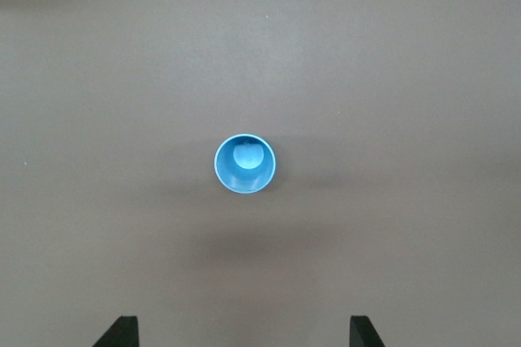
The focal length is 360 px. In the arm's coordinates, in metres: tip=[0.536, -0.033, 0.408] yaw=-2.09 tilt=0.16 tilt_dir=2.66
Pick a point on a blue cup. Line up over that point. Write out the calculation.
Blue cup: at (245, 157)
Where the gripper would land: (259, 163)
Error right in the picture ~ -0.022 m
Error up in the picture ~ 0.009 m
Picture right, in the arm's axes = (cos(yaw), sin(yaw)) = (cos(-2.09), sin(-2.09)) = (-0.496, -0.868)
Picture up, in the arm's axes = (-sin(yaw), cos(yaw)) = (0.868, -0.496)
Move = error right * picture right + error up * picture up = -0.022 * (-0.496, -0.868) + 0.009 * (0.868, -0.496) = (0.019, 0.015) m
New position = tip + move = (0.536, -0.033) + (0.019, 0.015) = (0.555, -0.018) m
Distance to move = sqrt(0.019**2 + 0.015**2) = 0.024 m
Lined up before the move (within 0.02 m)? 0.024 >= 0.02, so no
